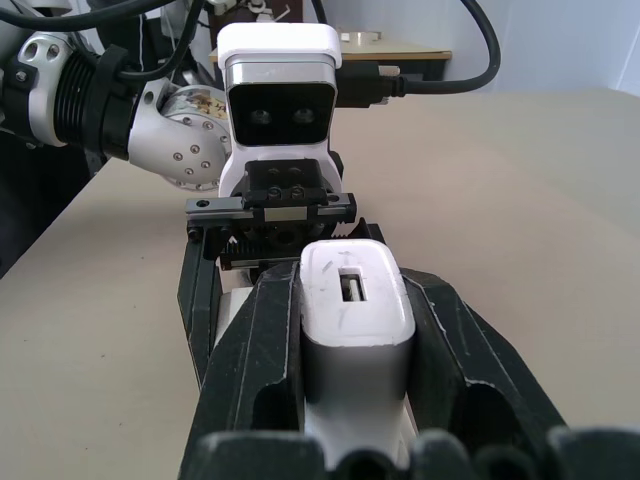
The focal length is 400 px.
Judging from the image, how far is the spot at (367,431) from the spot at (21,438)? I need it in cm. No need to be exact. 16 centimeters.
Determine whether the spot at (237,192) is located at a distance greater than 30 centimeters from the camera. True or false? False.
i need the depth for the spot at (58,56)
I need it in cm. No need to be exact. 23 centimeters.
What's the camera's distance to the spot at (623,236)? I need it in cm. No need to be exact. 30 centimeters.
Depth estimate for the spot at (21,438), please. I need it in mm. 163 millimeters.
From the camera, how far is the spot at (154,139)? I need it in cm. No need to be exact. 25 centimeters.
